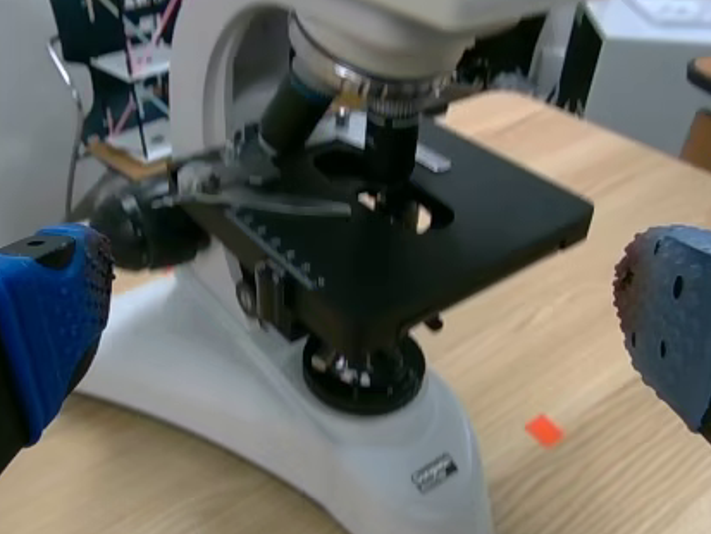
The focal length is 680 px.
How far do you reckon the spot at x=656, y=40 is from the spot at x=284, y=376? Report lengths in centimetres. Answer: 181.3
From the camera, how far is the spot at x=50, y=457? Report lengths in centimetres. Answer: 39.0
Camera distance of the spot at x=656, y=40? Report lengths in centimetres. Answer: 183.1
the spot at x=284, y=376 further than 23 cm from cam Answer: yep
